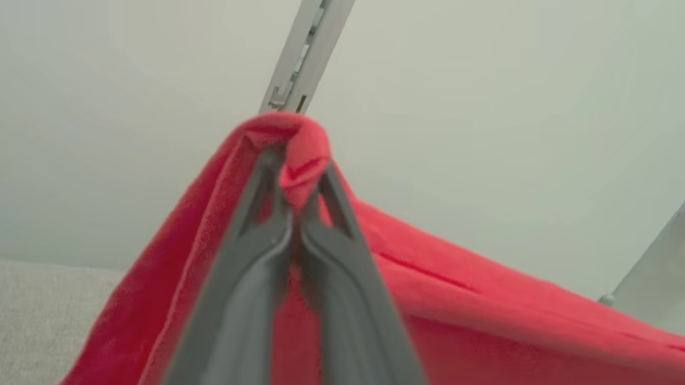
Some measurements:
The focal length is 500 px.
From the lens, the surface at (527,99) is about 95.7 centimeters away.
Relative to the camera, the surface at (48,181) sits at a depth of 71.5 centimeters.
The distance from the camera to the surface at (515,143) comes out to 100.8 centimeters.
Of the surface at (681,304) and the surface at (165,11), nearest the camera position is the surface at (165,11).
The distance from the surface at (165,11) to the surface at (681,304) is 249.4 centimeters.
